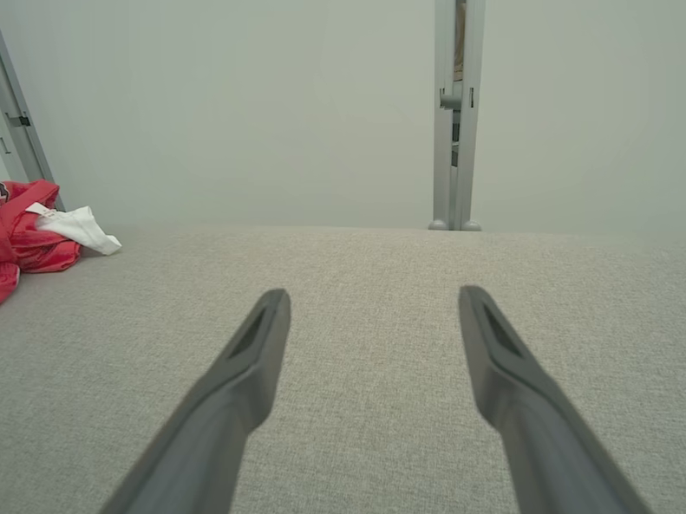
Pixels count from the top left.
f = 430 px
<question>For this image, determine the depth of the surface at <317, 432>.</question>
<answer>about 262 millimetres</answer>
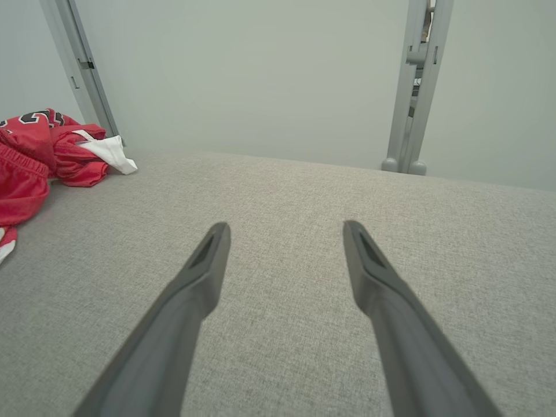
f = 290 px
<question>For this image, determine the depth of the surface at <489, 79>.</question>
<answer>about 590 millimetres</answer>
